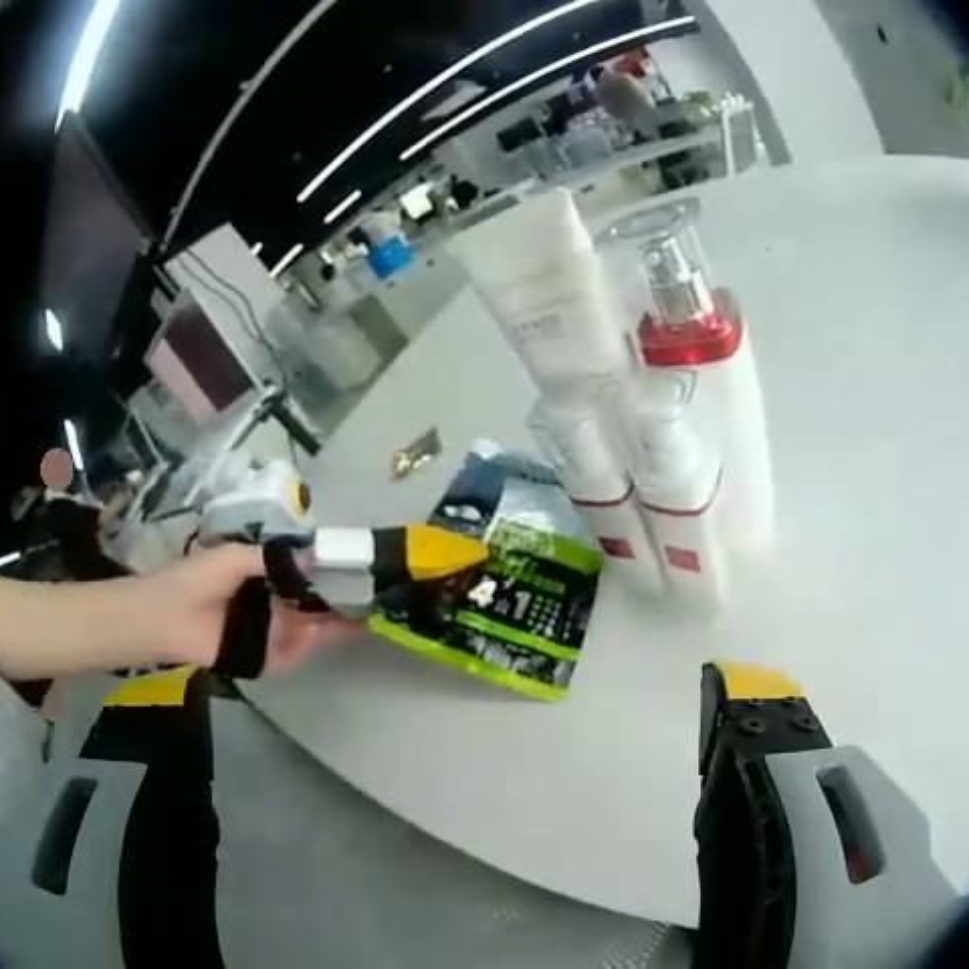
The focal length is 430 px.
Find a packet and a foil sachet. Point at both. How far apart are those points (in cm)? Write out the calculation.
Packet: at (509, 576), depth ≈ 24.1 cm
Foil sachet: at (412, 457), depth ≈ 48.2 cm
Offset across the image ≈ 11.5 cm
Depth offset = 48.2 − 24.1 = 24.1 cm
Distance = √(offset across the image² + depth offset²) = √(11.5² + 24.1²) = 26.7 cm
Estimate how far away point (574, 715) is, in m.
0.18
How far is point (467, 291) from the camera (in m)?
0.99
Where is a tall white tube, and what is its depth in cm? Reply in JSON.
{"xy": [544, 283], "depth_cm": 14.1}
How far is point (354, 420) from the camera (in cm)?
73.3
